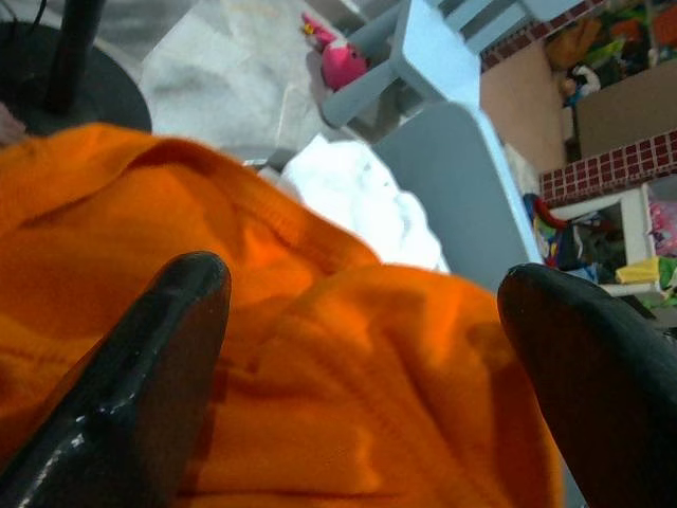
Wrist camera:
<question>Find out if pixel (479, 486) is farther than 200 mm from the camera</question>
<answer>No</answer>
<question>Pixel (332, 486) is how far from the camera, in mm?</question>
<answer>92 mm</answer>
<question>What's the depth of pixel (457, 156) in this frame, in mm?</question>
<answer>377 mm</answer>
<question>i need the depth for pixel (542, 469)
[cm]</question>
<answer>9.1 cm</answer>
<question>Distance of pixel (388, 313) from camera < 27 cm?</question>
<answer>Yes</answer>
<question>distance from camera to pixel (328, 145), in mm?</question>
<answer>284 mm</answer>
